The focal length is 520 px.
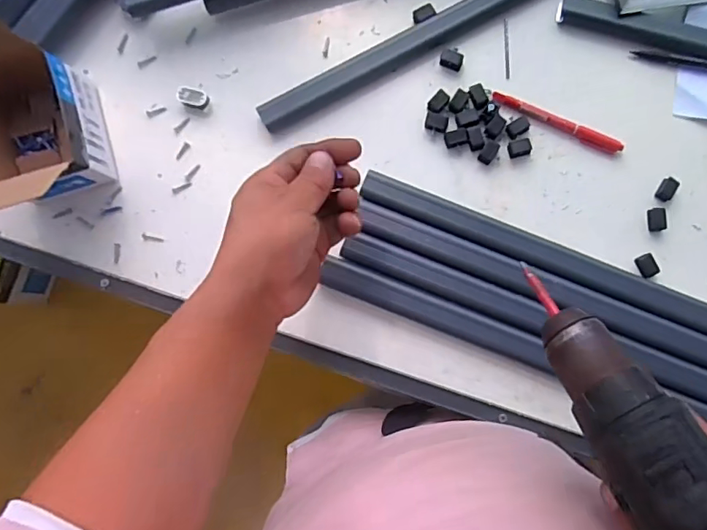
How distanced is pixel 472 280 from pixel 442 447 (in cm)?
16.8

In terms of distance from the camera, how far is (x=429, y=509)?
0.32 meters

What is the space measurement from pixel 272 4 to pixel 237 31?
1.73 inches

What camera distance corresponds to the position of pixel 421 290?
499mm

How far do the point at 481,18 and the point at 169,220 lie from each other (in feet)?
1.20

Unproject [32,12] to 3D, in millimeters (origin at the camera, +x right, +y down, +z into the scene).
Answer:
(-303, -246, 562)

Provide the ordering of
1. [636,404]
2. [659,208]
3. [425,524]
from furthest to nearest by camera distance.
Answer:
[659,208], [425,524], [636,404]

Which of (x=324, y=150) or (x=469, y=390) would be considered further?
(x=469, y=390)

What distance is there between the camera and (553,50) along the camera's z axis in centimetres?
49.9

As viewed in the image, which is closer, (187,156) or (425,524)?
(425,524)

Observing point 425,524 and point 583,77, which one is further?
point 583,77

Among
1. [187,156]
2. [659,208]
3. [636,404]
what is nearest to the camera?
[636,404]

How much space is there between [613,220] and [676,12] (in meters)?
0.23

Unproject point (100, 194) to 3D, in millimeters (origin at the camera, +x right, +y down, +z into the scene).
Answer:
(-234, -68, 545)

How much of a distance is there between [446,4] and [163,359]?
0.42 metres

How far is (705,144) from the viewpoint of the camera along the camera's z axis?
47.1cm

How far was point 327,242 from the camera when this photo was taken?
16.24 inches

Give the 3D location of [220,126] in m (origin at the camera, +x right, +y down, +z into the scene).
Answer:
(-0.125, -0.137, 0.540)

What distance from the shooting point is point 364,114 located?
1.705ft

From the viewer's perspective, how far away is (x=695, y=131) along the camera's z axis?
47.5cm

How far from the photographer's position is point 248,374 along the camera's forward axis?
1.197 ft

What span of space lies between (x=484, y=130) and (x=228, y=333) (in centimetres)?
30.9

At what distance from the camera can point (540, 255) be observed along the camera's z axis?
1.566 ft
